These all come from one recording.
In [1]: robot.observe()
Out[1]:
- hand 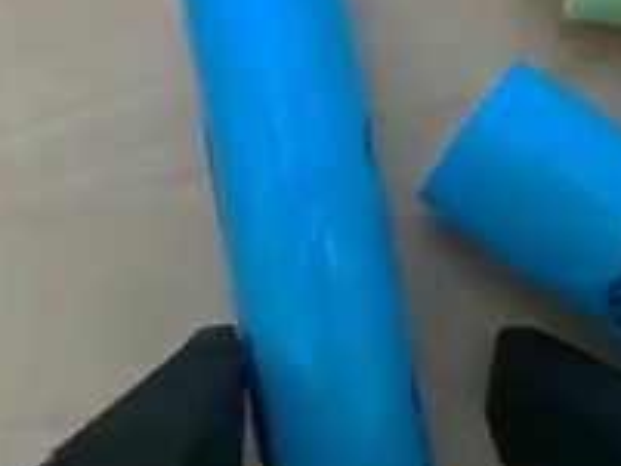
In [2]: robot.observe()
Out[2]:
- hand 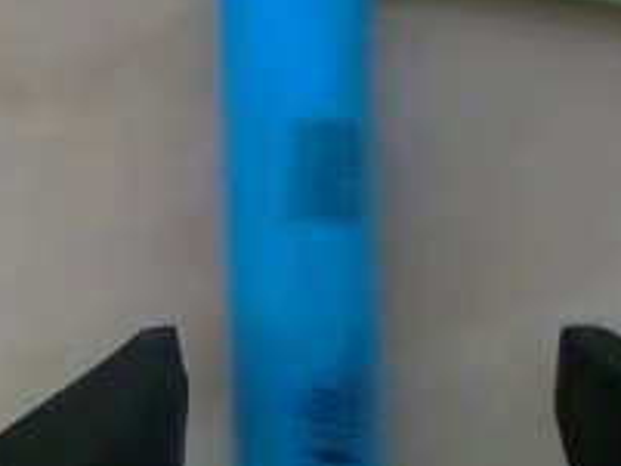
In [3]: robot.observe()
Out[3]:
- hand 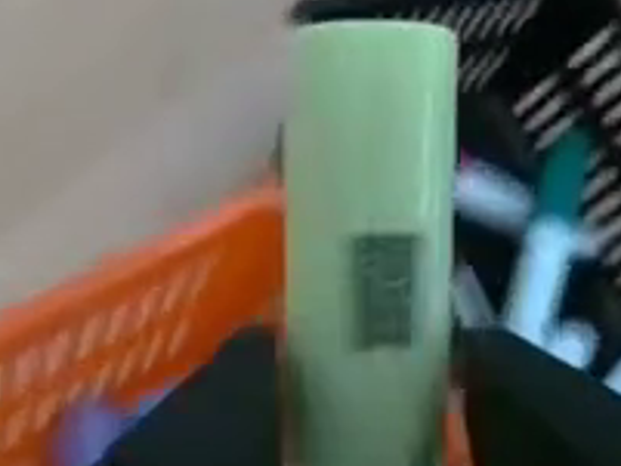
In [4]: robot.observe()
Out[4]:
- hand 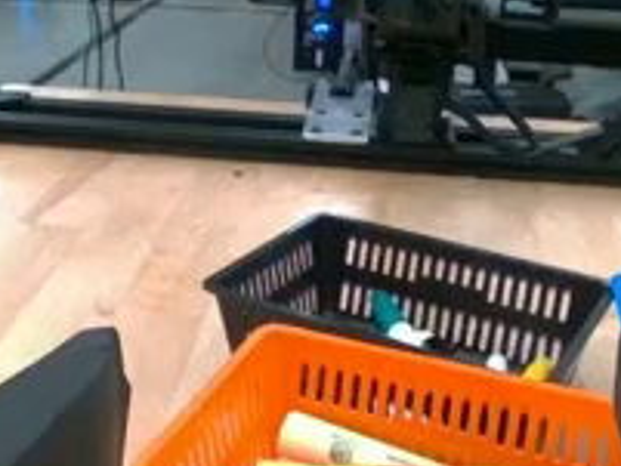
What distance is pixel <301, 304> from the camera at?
The distance from the camera to pixel <301, 304> is 0.508 meters.

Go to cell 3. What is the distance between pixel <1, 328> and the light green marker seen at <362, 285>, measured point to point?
The real-world distance between pixel <1, 328> and the light green marker seen at <362, 285> is approximately 0.095 meters.

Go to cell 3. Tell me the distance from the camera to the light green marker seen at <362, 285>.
The light green marker seen at <362, 285> sits 0.096 meters from the camera.

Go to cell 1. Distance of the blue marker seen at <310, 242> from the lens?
The blue marker seen at <310, 242> appears at a camera distance of 0.101 meters.

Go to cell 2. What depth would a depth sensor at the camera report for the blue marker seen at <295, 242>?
The blue marker seen at <295, 242> sits 0.110 meters from the camera.

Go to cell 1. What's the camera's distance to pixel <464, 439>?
Measured from the camera, pixel <464, 439> is 0.115 meters away.

